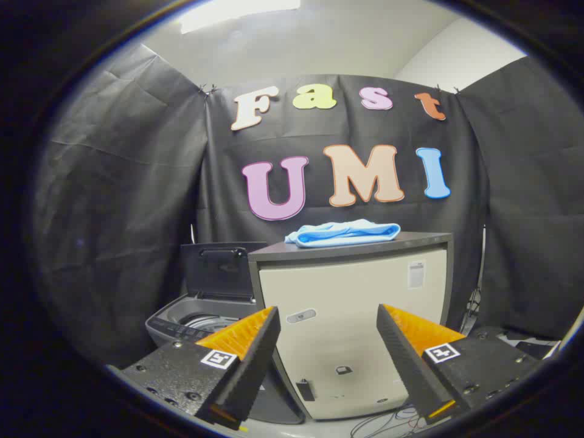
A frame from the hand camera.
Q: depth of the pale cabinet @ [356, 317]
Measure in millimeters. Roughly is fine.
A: approx. 304 mm
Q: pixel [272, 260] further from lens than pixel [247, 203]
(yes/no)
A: no
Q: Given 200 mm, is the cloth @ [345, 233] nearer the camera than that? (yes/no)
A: no
